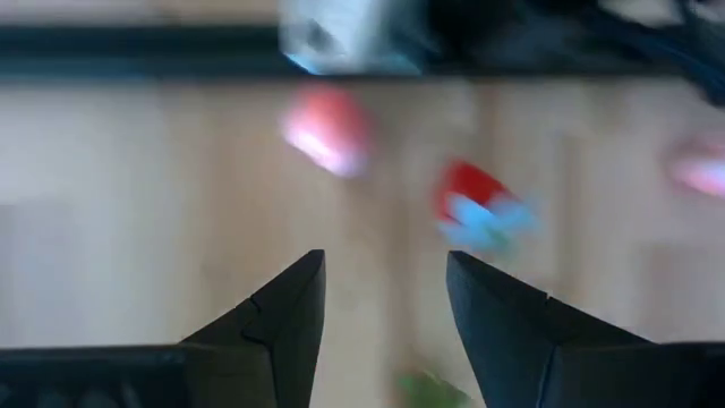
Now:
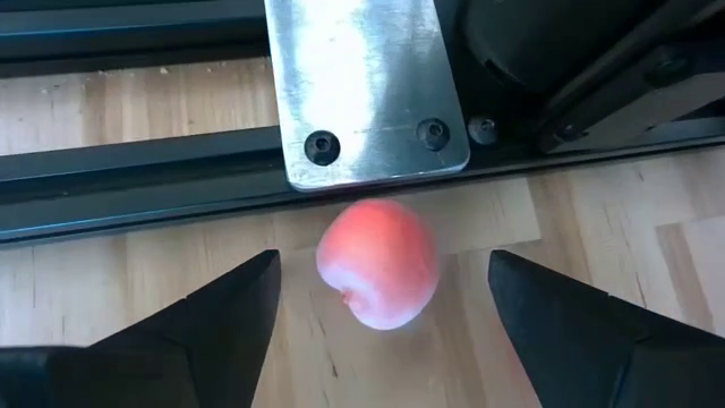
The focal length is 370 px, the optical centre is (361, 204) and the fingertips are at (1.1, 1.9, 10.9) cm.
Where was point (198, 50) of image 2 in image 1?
out of view
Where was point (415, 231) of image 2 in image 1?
[371, 118]
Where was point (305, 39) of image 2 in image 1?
out of view
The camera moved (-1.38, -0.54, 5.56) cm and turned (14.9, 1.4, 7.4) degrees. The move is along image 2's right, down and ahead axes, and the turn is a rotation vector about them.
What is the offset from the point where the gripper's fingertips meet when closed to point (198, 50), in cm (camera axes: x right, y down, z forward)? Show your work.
In image 1: out of view, so can't triangulate
Depth by eye ≈ 12.2 cm
Right of the camera = (x - centre x) * depth / focal length = (198 - 361) * 12.2 / 370 = -5.4 cm
Down from the camera = (y - centre y) * depth / focal length = (50 - 204) * 12.2 / 370 = -5.1 cm
From the fingertips = (right, down, depth) - fingertips = (-5.4, -5.1, 12.2) - (1.1, 1.9, 10.9) = (-6.5, -7.0, 1.3) cm
Would the fingertips close on that exact spot? no
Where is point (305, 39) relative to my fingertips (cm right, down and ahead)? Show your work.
In image 1: out of view, so can't triangulate
Depth by eye ≈ 10.4 cm
Right of the camera = (x - centre x) * depth / focal length = (305 - 361) * 10.4 / 370 = -1.6 cm
Down from the camera = (y - centre y) * depth / focal length = (39 - 204) * 10.4 / 370 = -4.6 cm
From the fingertips = (right, down, depth) - fingertips = (-1.6, -4.6, 10.4) - (1.1, 1.9, 10.9) = (-2.7, -6.5, -0.5) cm
Would the fingertips close on that exact spot? no
